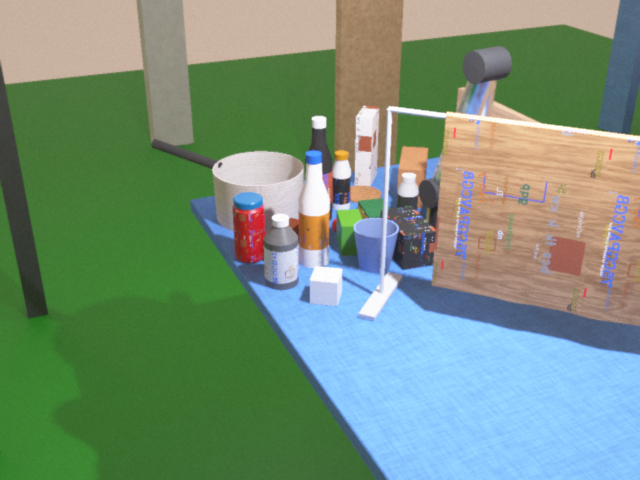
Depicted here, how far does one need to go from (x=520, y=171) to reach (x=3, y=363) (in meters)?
2.033

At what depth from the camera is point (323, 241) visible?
60.15 inches

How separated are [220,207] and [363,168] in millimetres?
387

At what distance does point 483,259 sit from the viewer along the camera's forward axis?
1316mm

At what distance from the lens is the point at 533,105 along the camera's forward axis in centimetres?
513.9

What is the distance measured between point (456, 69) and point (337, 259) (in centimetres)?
465.6

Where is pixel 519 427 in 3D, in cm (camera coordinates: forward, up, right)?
(113.3, -27.2, 29.0)

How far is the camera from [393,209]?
1.612 metres

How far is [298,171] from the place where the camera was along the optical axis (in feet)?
5.773

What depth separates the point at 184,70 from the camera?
4.292m

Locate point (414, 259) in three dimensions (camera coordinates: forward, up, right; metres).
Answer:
(1.537, -0.038, 0.186)

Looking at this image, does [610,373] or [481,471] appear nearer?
[481,471]

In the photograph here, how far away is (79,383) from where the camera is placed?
8.301 feet

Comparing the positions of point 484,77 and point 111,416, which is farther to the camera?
point 111,416

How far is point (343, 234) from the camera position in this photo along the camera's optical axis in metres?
1.570

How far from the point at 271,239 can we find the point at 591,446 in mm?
649

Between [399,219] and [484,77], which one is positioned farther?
[399,219]
